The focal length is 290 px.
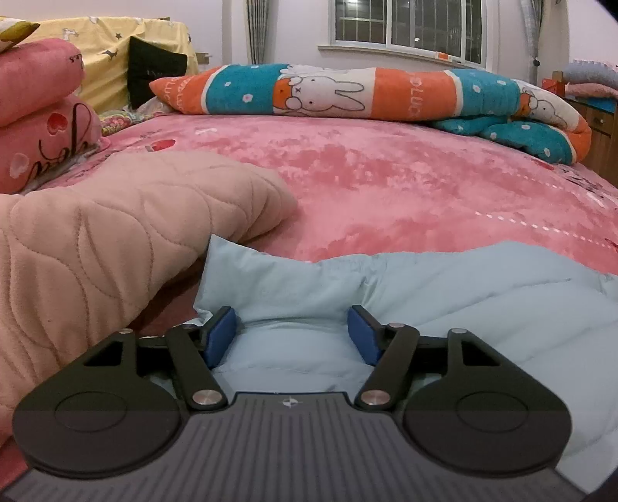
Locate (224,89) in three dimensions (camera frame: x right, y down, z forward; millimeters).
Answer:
(-203, -455, 722)

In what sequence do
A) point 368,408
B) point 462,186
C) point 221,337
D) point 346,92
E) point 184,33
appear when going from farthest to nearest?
point 184,33 → point 346,92 → point 462,186 → point 221,337 → point 368,408

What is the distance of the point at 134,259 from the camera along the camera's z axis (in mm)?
119

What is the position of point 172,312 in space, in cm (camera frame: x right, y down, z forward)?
(-7.5, 4.2, 15.9)

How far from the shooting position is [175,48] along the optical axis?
1116 millimetres

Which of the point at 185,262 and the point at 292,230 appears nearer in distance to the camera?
the point at 185,262

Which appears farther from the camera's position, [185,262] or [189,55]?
[189,55]

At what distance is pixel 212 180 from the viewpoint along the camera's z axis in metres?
0.176

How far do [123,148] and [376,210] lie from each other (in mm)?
532

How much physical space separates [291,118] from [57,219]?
61.8cm

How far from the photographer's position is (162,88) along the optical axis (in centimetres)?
83.8

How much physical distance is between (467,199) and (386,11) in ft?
7.101

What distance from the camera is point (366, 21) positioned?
161.5 cm

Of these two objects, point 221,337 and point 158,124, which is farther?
point 158,124

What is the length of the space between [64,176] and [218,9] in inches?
77.83

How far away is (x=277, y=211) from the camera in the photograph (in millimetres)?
219

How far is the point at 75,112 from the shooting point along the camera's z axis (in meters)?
0.402

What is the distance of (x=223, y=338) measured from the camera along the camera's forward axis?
0.109 m

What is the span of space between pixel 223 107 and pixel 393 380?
829mm

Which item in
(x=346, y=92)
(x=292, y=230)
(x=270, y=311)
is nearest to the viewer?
(x=270, y=311)

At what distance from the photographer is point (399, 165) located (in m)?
0.364

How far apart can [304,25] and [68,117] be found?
194.1 cm

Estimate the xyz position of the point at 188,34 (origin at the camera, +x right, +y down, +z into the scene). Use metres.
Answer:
(-0.613, -1.213, 1.218)
